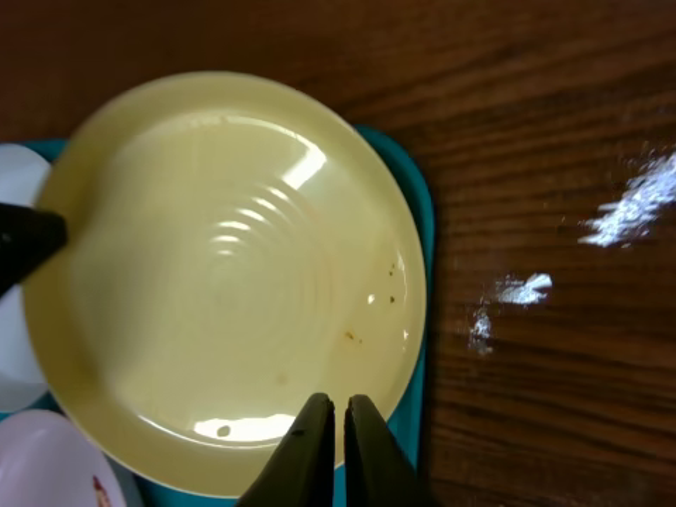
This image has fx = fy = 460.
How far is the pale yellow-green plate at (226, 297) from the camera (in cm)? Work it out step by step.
Physical size ≈ 18.7 cm
Edge pixels: (32, 339), (411, 220)
Size in the image = √((411 − 32)² + (339 − 220)²) = 397 px
Distance from the camera = focal length × physical size ÷ size in the image = 460 × 18.7 ÷ 397 = 21.7 cm
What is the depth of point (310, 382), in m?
0.214
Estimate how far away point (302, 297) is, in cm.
21.2
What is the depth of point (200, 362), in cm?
22.6
